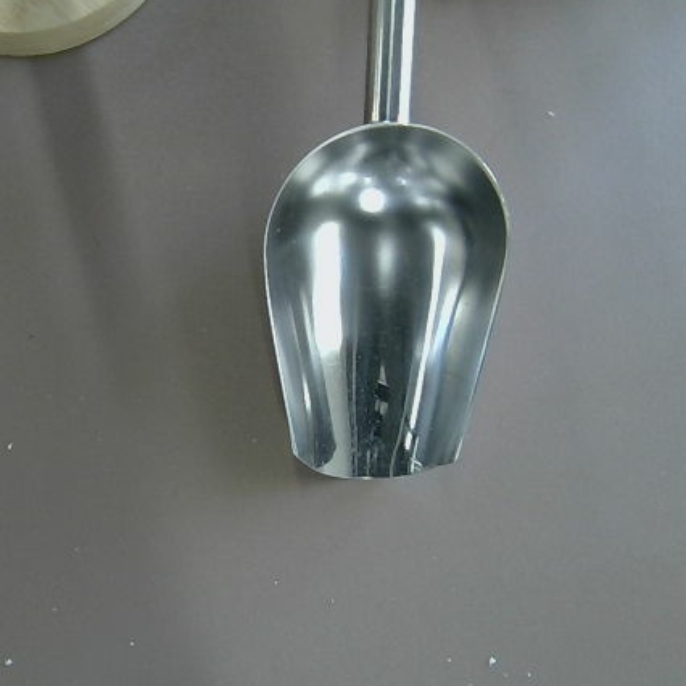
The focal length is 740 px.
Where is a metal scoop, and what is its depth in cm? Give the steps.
Pixel: (387, 224)
Endpoints: (266, 235), (506, 235)
Size in the image = 506 - 266 = 240 px
True size ≈ 9.6 cm
Distance from the camera = focal length × true size / size in the image = 740 × 9.6 / 240 = 29.6 cm
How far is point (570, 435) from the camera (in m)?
0.338
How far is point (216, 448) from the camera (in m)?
0.337
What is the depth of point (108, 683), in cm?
33.4
